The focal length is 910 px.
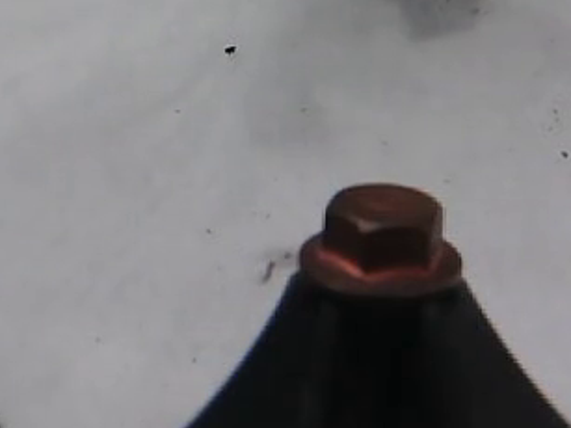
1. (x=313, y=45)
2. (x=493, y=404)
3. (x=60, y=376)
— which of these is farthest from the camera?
(x=313, y=45)

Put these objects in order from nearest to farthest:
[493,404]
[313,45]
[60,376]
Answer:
[493,404]
[60,376]
[313,45]

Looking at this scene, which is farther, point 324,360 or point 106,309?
point 106,309

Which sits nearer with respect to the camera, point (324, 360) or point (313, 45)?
point (324, 360)

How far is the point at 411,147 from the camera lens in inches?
10.44

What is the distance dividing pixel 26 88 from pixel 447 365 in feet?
0.916

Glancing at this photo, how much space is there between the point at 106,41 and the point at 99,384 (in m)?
0.140

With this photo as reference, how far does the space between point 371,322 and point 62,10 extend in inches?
11.52

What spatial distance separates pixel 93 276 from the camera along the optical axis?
27.9 cm

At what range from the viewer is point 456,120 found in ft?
0.872

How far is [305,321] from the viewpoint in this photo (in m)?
0.102

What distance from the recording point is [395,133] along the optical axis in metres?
0.271

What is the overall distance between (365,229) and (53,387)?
0.179m

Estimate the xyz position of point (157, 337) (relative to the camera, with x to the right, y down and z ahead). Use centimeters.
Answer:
(-3.5, 3.3, 25.9)

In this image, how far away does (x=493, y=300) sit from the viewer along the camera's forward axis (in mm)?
229

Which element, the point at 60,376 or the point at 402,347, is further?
the point at 60,376

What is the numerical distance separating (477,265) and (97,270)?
114 millimetres

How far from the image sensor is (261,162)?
11.11 inches

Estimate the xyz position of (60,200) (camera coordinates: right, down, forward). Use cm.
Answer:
(-7.2, -0.5, 30.2)

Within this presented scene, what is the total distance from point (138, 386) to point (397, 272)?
0.161 meters

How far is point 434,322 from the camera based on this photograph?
0.101 meters

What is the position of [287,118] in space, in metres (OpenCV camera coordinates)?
(0.000, -0.031, 0.289)

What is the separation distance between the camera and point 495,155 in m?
0.254
